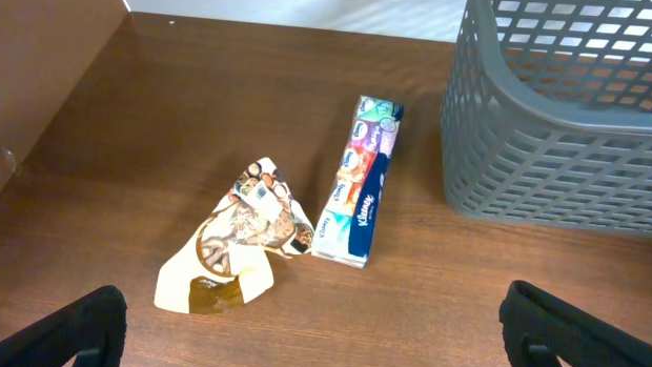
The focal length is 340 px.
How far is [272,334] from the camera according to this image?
431 mm

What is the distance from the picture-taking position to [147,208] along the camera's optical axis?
0.52 m

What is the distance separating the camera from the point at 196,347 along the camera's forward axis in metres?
0.42

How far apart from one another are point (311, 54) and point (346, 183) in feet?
1.10

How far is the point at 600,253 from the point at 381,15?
1.807 feet

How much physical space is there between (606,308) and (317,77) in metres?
0.57

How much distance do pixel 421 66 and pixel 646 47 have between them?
13.31 inches

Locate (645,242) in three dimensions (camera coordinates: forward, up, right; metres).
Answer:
(0.485, -0.085, 0.462)

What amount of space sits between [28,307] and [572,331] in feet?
1.96

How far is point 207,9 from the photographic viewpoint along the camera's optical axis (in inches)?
28.46

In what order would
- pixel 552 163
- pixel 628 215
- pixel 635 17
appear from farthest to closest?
pixel 635 17, pixel 628 215, pixel 552 163

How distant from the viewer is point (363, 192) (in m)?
0.46

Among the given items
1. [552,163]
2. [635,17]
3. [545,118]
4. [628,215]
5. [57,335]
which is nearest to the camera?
[57,335]

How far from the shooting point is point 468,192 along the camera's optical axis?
0.43 meters

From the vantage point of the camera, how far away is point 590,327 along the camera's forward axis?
0.07 meters

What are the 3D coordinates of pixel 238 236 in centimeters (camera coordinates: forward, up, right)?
(44.0, -6.8, -11.3)

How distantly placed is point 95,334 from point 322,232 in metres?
0.36

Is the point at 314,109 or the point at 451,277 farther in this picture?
the point at 314,109

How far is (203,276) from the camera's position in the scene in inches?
16.52

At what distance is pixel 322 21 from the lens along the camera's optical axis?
2.310 feet

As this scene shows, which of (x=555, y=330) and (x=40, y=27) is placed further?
(x=40, y=27)

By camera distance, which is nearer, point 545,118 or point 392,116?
point 545,118

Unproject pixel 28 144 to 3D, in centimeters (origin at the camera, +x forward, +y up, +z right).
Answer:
(57.0, 6.5, -49.7)
